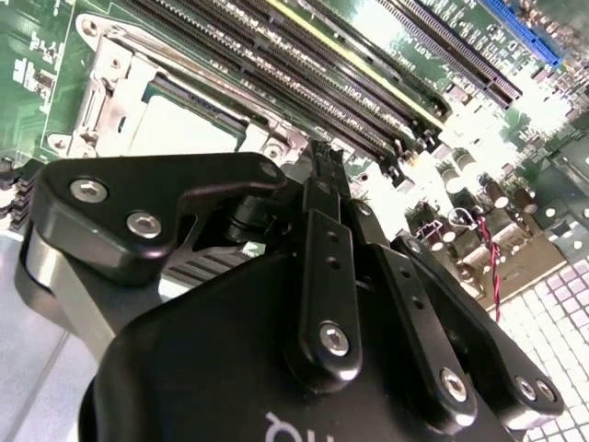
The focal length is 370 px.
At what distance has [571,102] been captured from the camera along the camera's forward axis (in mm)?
150

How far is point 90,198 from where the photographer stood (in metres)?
0.072

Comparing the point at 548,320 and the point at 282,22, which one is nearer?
the point at 282,22

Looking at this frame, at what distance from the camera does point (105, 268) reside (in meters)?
0.071

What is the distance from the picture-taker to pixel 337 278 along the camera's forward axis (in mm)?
83

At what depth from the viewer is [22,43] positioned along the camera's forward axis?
135mm

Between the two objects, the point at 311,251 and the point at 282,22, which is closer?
the point at 311,251

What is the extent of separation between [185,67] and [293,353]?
11.7cm

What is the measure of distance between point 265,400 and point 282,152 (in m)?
0.117

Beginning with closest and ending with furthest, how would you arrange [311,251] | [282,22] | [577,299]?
1. [311,251]
2. [282,22]
3. [577,299]

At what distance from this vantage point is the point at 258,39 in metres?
0.131

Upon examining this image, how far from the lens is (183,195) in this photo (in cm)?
8.7

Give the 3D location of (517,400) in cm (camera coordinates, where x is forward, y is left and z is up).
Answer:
(8.1, -5.1, -4.1)

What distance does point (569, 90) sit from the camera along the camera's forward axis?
0.147m

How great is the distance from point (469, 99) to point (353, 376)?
0.425 feet

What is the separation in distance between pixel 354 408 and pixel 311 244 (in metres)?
0.038

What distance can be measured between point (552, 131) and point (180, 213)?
162 mm

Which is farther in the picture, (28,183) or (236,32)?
(28,183)

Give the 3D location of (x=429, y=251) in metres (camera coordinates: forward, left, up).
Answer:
(0.126, -0.047, -0.011)

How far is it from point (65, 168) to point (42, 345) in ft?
0.428

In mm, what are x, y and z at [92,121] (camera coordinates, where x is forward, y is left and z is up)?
(149, 82, 41)

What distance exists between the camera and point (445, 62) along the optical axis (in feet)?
0.457

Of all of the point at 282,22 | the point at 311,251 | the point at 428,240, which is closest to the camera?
the point at 311,251
